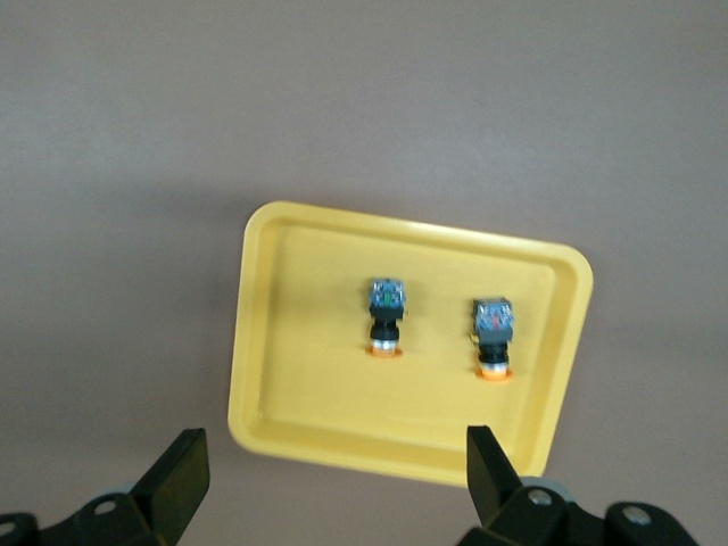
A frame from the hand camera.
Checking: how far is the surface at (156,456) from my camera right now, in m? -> That's 0.499 m.
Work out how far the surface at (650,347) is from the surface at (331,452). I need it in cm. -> Best guess: 34.5 cm.
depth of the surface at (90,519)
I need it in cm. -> That's 9.9 cm.
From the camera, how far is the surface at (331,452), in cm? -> It's roughly 46.3 cm from the lens.
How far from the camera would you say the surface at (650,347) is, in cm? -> Close to 44.4 cm.
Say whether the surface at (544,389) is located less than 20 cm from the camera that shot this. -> No.
